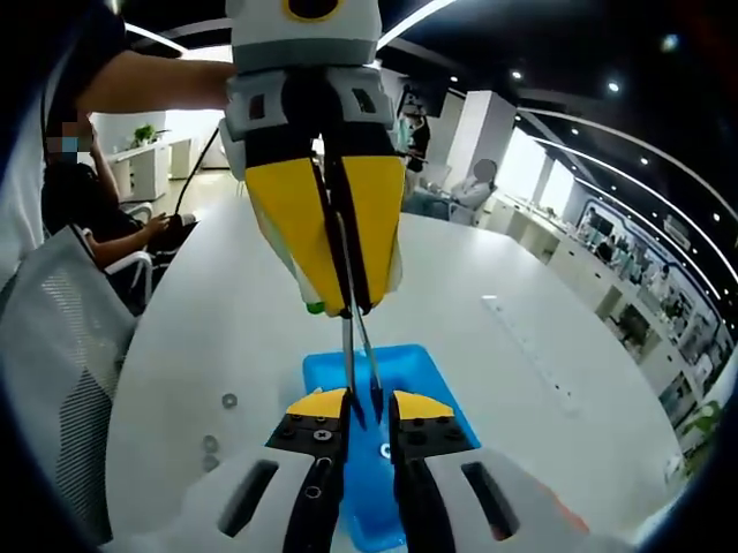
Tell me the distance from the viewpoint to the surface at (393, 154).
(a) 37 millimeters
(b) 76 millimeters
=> (b)
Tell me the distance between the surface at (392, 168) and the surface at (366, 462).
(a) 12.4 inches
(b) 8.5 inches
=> (b)
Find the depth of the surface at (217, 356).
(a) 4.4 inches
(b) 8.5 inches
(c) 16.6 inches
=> (b)
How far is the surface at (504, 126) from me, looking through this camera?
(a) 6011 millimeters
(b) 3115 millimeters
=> (b)
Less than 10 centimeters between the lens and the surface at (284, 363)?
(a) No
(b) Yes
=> (a)
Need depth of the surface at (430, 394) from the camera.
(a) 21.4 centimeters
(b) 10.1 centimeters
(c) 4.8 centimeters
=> (a)
